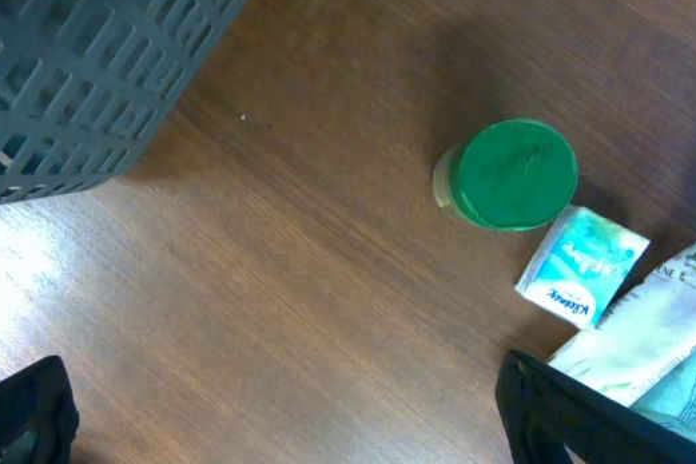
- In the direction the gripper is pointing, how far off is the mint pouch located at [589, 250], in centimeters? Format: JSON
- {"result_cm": 18.7}
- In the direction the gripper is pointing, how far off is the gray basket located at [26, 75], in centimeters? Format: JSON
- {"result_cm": 12.4}
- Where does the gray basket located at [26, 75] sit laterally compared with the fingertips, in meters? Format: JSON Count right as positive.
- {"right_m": -0.113}
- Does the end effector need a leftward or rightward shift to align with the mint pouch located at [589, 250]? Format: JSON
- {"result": "right"}
